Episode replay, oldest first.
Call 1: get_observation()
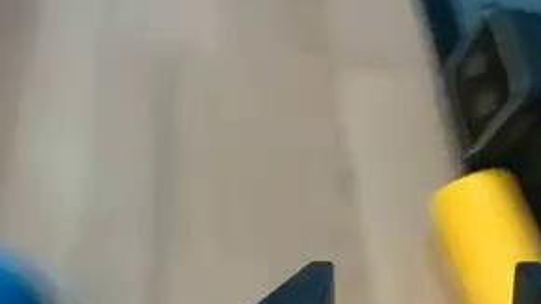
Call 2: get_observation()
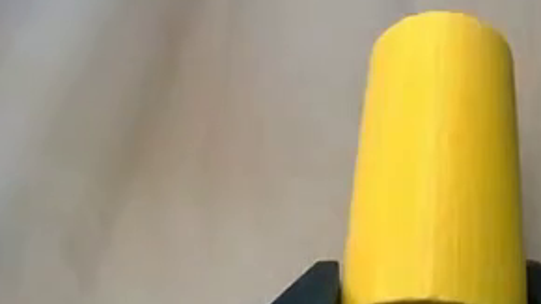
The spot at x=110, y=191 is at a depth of 15 cm.
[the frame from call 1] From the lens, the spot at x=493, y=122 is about 20 cm away.
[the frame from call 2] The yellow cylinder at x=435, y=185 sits 9 cm from the camera.
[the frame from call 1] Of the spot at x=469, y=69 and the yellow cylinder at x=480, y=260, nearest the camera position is the yellow cylinder at x=480, y=260.
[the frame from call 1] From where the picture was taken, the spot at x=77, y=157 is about 22 cm away.
